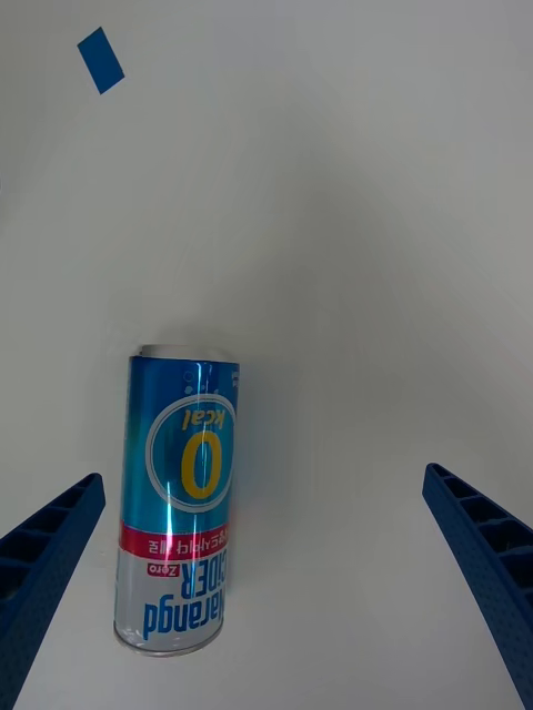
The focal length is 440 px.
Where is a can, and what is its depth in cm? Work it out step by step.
Position in the image: (178, 499)
Opposite edges: (166, 655), (185, 354)
Apparent size = √((185 - 166)² + (655 - 354)²) = 302 px
Physical size ≈ 13.0 cm
Depth = focal length × physical size / apparent size = 440 × 13.0 / 302 = 18.9 cm
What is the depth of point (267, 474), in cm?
22.8
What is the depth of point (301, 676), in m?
0.221
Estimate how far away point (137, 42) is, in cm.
25.4
